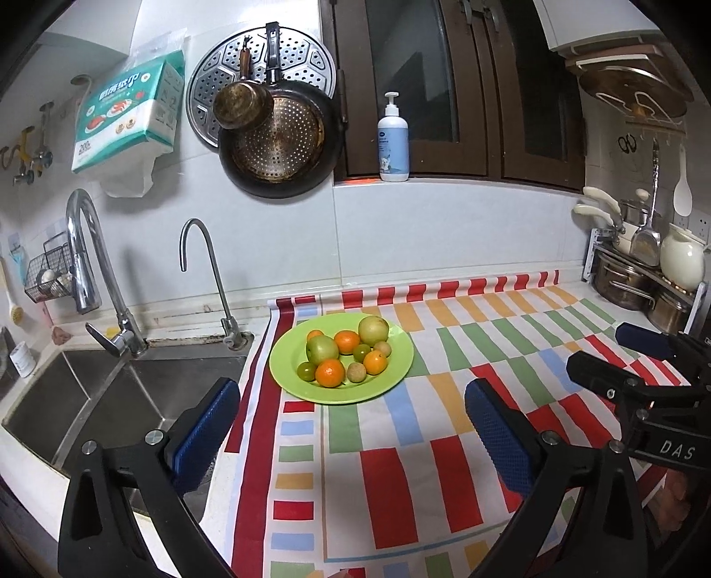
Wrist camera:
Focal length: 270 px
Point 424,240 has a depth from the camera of 54.5 cm.
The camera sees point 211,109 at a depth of 36.9 cm.
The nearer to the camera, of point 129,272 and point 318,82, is point 318,82.
